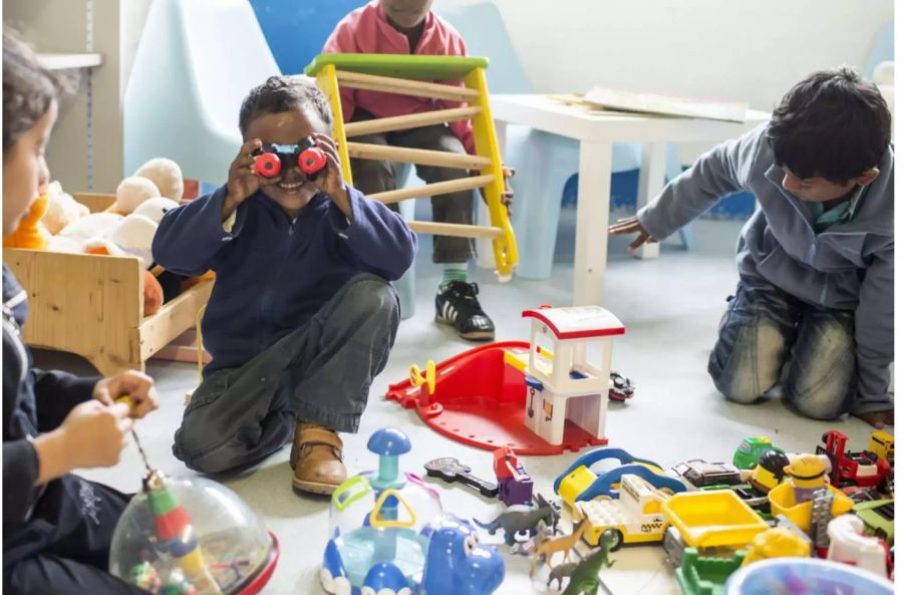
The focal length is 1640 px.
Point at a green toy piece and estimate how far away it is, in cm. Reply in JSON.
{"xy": [400, 64], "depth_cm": 376.2}
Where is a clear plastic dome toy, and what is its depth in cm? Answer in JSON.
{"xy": [192, 541], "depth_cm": 239.1}
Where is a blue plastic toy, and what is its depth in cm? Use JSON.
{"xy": [608, 480], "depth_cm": 286.4}
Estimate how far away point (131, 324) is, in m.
3.27
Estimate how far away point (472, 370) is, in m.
3.39
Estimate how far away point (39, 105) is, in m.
2.22
